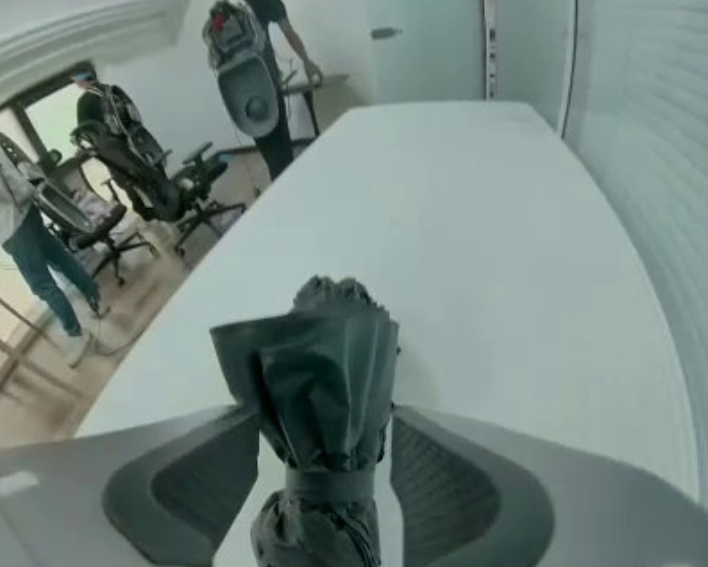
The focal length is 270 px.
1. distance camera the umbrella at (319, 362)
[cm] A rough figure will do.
9 cm, roughly.
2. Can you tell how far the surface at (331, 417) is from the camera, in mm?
The camera is 97 mm from the surface at (331, 417).
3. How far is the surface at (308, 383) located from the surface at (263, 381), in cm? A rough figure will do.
I get 2 cm.
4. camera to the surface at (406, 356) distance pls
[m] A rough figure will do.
0.23 m from the camera.
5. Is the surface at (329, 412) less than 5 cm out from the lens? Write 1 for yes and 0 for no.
0
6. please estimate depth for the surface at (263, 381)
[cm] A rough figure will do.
I'd estimate 10 cm.
